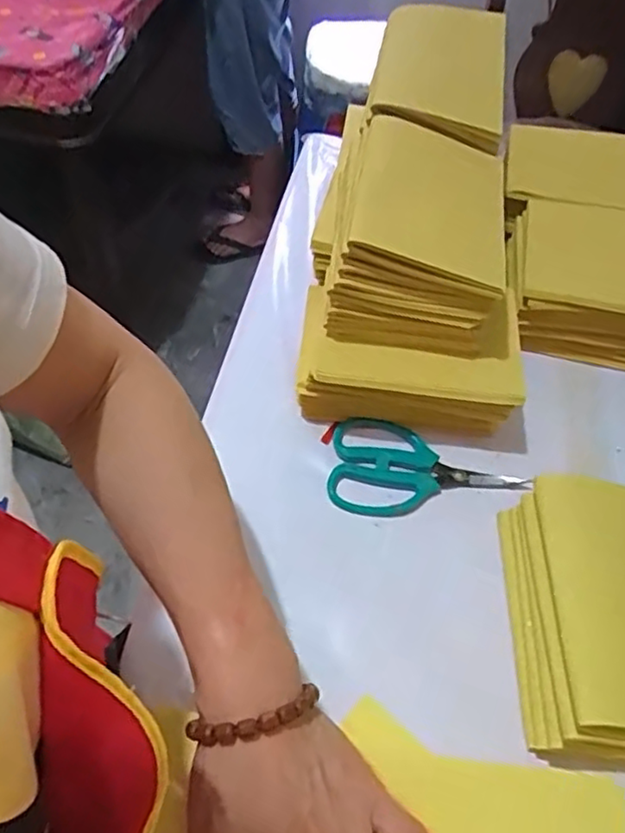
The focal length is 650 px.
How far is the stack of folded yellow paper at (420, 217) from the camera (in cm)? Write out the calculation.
Edges: (394, 116), (394, 345)
True size across the view ~ 18.1 cm
Size in pixels = 345 - 116 = 229 px
Depth = focal length * true size / size in pixels = 650 * 18.1 / 229 = 51.4 cm
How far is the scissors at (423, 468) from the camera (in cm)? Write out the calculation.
Edges: (330, 471), (533, 481)
True size across the view ~ 15.7 cm
Size in pixels = sqrt((533 - 330)**2 + (481 - 471)**2) = 203 px
Depth = focal length * true size / size in pixels = 650 * 15.7 / 203 = 50.3 cm
